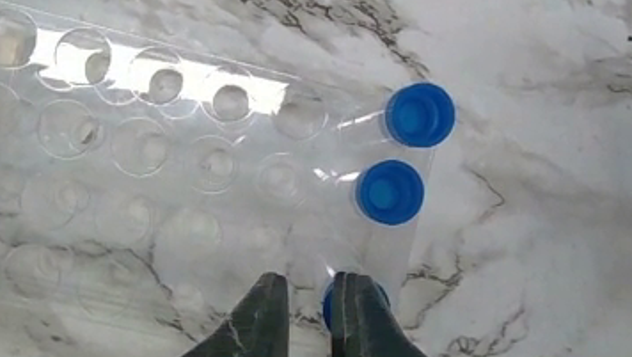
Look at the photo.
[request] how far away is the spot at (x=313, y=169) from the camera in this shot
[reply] Around 237 mm.
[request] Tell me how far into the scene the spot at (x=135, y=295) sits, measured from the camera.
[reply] About 233 mm from the camera.
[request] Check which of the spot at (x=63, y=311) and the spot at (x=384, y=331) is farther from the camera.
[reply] The spot at (x=63, y=311) is further.
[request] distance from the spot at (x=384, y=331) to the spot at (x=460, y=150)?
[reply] It comes to 139 mm.
